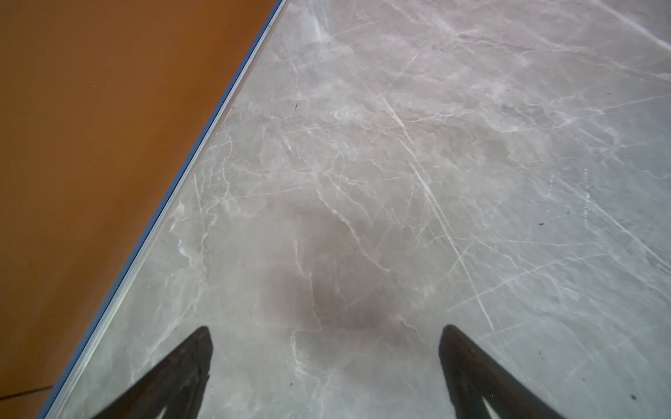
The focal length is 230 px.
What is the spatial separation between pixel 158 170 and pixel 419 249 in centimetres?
27.8

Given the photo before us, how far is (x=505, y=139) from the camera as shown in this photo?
185 mm

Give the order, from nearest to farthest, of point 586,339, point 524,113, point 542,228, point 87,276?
point 586,339 → point 542,228 → point 524,113 → point 87,276

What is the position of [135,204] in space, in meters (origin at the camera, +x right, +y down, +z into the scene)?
(-0.205, -0.002, 0.246)

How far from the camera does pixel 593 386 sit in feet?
0.413

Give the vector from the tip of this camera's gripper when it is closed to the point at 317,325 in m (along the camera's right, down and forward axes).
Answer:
(-0.010, 0.028, 0.069)

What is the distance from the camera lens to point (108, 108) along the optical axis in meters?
0.218

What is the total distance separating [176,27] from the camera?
0.252 metres

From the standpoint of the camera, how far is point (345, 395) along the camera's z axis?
146 millimetres

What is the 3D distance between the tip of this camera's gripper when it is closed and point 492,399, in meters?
0.054

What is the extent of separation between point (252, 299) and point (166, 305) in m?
0.077

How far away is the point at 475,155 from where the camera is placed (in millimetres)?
185

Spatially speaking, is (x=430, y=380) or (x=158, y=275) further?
(x=158, y=275)

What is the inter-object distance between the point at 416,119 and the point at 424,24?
0.383 ft

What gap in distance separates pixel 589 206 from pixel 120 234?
1.304ft

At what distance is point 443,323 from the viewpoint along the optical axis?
0.491 feet

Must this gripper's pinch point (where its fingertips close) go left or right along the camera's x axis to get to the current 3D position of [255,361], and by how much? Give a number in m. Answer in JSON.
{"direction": "left", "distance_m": 0.053}

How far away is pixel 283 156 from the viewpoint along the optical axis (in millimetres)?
223

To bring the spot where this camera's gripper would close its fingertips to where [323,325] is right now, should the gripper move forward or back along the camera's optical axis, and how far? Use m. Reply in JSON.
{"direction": "forward", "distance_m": 0.068}

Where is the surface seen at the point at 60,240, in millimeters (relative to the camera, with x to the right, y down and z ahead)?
(-239, 28, 207)

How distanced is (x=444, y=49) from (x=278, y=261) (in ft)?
0.800

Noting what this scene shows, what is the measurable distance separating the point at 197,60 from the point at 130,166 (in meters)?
0.136

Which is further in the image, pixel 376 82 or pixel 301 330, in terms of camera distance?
pixel 376 82

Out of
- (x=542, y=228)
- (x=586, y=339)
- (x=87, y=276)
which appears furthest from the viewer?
(x=87, y=276)

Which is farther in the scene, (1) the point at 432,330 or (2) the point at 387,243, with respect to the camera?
(2) the point at 387,243

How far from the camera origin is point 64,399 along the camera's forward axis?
0.598 feet

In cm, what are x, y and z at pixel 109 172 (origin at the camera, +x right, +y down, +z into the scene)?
(-21.4, -3.1, 22.6)
